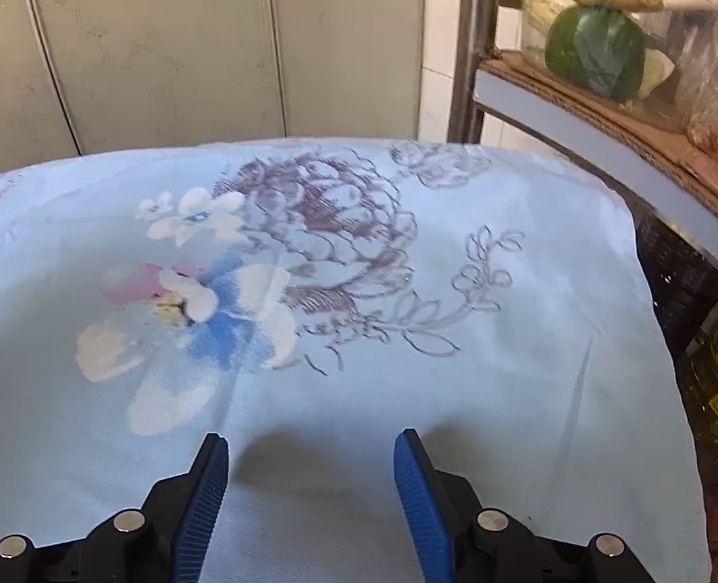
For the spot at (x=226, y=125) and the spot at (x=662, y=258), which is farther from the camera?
the spot at (x=226, y=125)

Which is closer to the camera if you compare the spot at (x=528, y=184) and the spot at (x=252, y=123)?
the spot at (x=528, y=184)

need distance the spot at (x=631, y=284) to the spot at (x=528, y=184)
75 mm

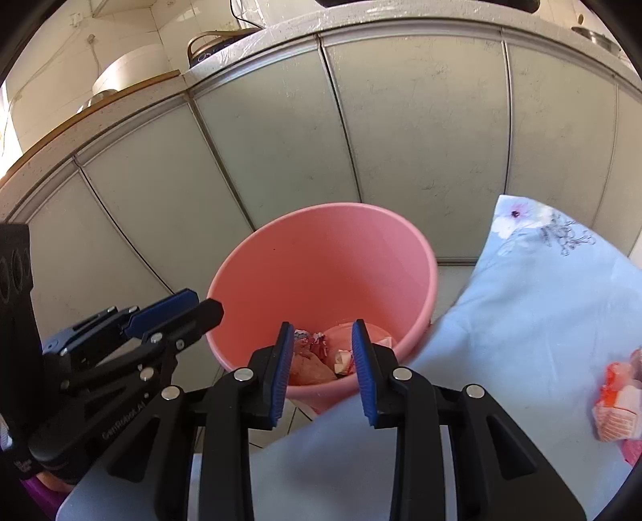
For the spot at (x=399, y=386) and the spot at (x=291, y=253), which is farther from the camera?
the spot at (x=291, y=253)

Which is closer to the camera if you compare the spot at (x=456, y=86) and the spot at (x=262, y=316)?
the spot at (x=262, y=316)

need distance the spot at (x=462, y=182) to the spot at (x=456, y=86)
238 mm

